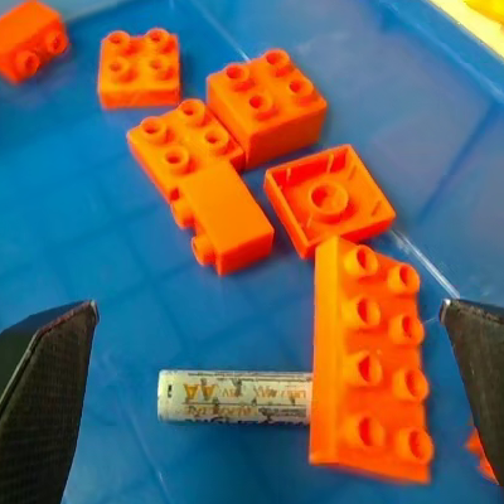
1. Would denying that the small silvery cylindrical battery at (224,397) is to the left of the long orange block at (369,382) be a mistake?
Yes
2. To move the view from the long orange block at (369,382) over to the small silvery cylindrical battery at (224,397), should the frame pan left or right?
Left
